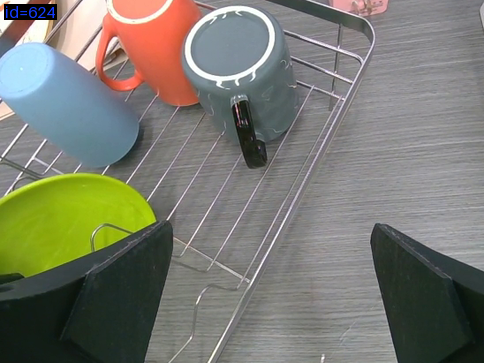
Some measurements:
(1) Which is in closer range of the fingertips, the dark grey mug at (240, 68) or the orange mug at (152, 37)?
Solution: the dark grey mug
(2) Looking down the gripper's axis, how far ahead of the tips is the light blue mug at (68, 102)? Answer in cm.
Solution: approx. 14.4 centimetres
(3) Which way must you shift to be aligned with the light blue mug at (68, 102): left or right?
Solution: left
